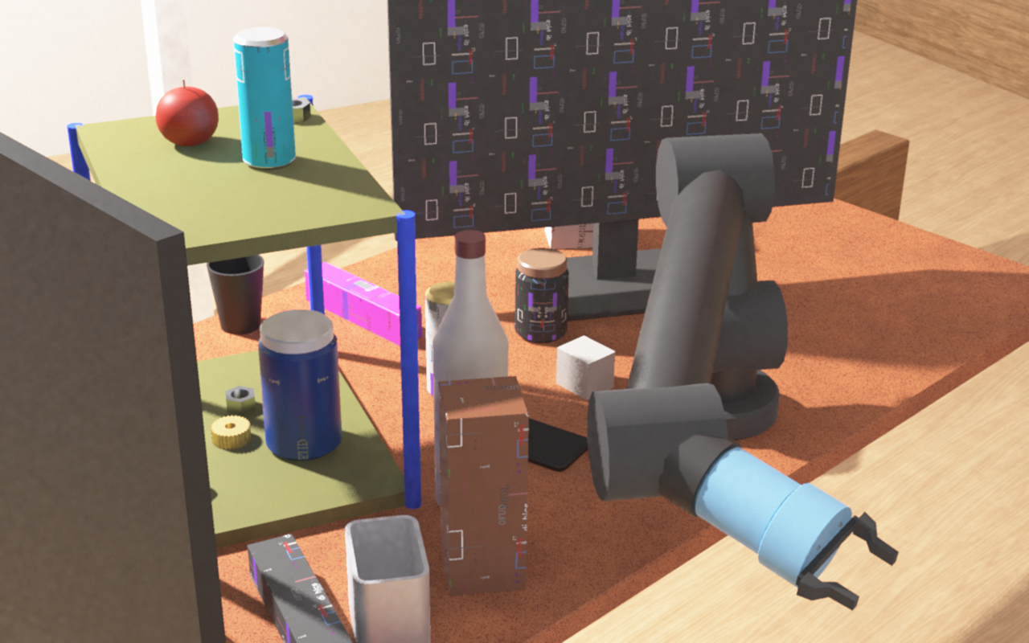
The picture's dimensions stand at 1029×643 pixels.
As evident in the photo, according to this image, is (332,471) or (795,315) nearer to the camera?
(332,471)

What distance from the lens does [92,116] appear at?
469.3 cm

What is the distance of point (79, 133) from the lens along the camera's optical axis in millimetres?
1593

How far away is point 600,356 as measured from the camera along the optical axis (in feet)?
5.753

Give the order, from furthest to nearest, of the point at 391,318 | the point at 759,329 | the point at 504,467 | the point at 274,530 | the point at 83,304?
the point at 391,318 > the point at 759,329 > the point at 274,530 > the point at 504,467 > the point at 83,304

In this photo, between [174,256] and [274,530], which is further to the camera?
[274,530]

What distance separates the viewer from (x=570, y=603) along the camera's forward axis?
142.7cm

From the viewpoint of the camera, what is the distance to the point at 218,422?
1643mm

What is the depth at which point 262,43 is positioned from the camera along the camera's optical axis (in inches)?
56.90

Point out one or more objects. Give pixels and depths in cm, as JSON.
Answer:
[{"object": "gear", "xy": [231, 432], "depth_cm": 162.4}, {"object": "jar", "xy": [541, 295], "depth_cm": 184.4}]

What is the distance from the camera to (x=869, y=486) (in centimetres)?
310.2

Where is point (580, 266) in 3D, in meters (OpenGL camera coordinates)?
(0.091, 0.076, -2.057)

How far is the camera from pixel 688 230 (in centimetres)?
157.2

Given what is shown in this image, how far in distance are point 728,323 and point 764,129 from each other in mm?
423

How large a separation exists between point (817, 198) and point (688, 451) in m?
0.789

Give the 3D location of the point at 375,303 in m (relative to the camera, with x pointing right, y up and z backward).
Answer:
(-0.175, 0.023, -1.879)

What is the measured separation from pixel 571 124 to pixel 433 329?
1.168ft

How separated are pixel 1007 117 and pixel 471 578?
413.3 centimetres
